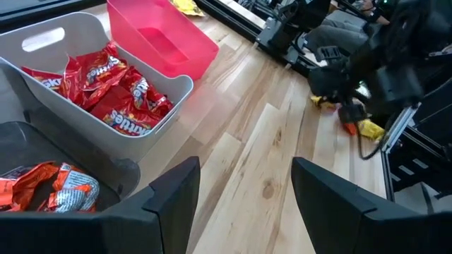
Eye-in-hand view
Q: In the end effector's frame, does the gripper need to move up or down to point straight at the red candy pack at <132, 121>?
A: In the gripper's frame, the vertical direction toward the red candy pack at <132, 121> is down.
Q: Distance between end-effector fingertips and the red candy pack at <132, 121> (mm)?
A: About 223 mm from the red candy pack at <132, 121>.
